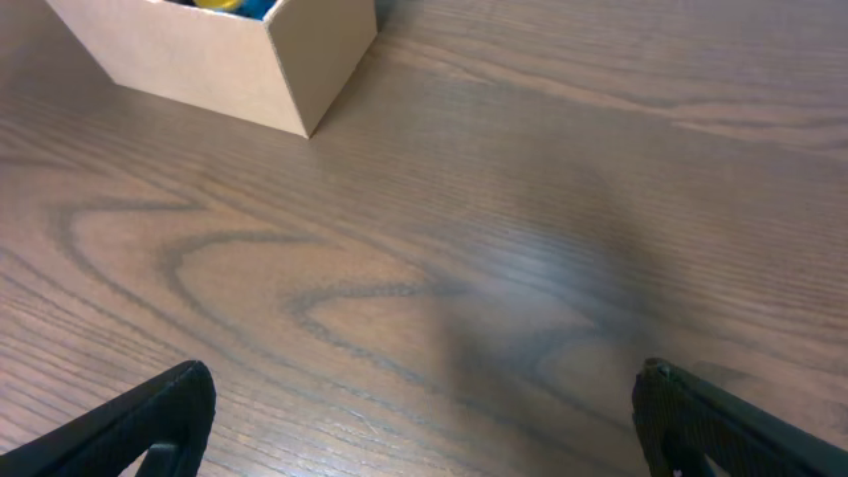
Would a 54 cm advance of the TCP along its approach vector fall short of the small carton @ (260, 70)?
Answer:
No.
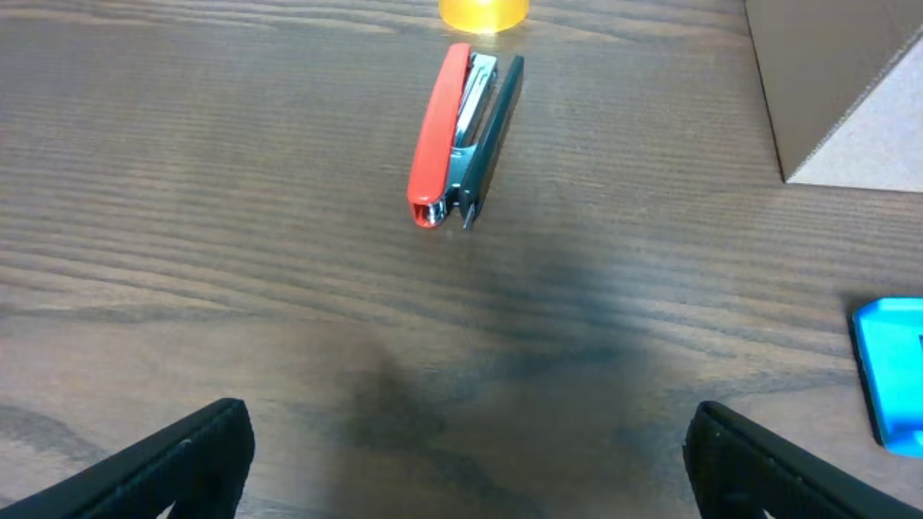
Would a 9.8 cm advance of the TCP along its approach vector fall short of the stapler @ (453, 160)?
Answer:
Yes.
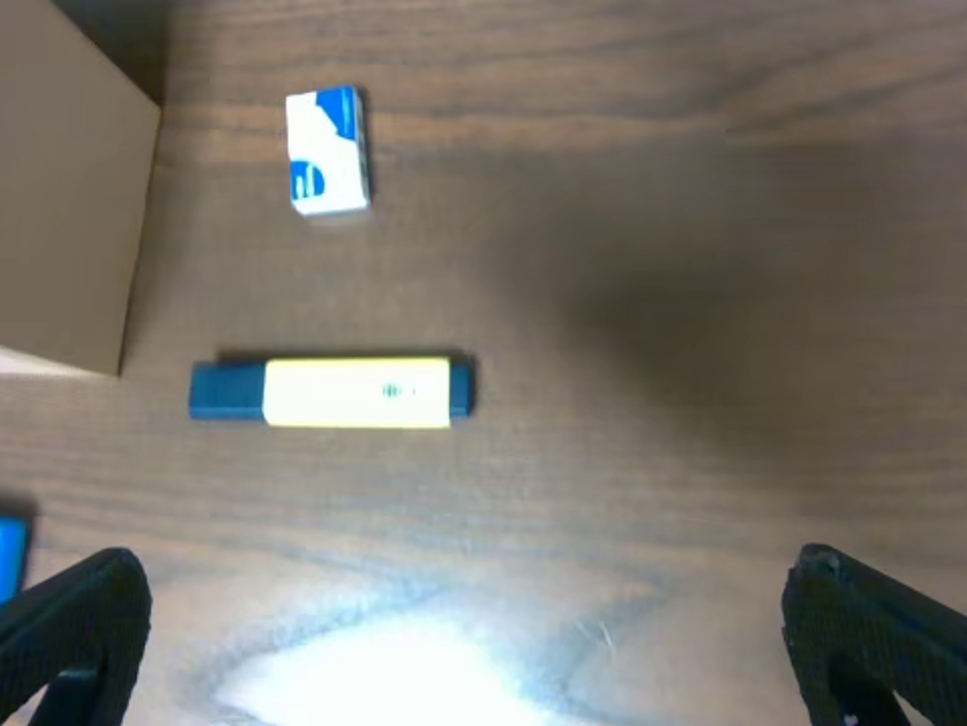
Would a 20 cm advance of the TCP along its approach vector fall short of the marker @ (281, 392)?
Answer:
No.
